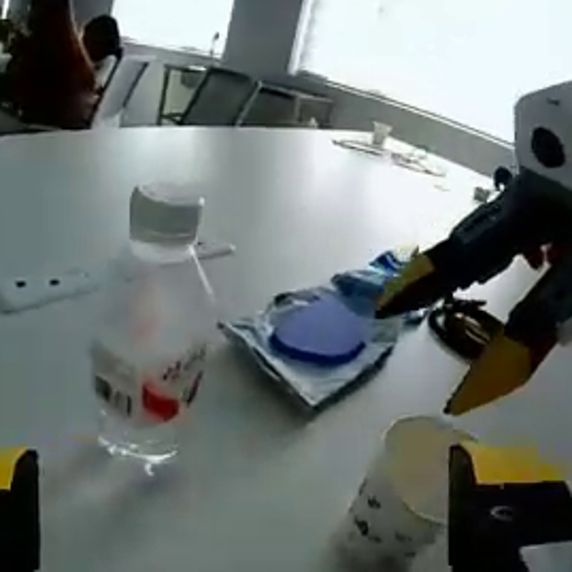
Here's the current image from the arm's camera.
Could a parallel gripper set to 50 mm close around the cap at <162, 215>?
A: Yes
B: No
A
How far away does the cup at <398, 513> sit from the point where this was shot?
A: 183 mm
B: 800 mm
C: 382 mm
D: 87 mm
A
Which is closer to where the photo was taken from, the cap at <162, 215> or the blue disc at <320, 332>?
A: the cap
B: the blue disc
A
What depth would a depth sensor at the camera report for the bottle at <158, 317>?
A: 42 mm
B: 197 mm
C: 91 mm
B
